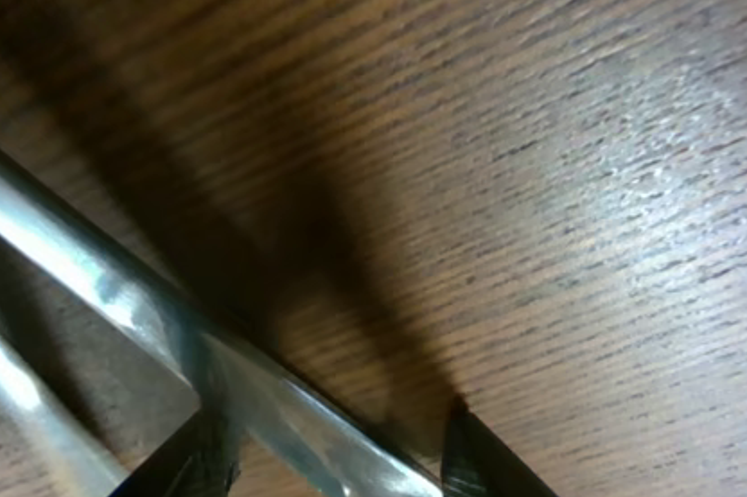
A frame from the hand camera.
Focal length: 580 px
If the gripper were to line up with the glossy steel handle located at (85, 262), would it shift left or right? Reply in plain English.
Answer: From the hand's current position, the glossy steel handle located at (85, 262) is to the left.
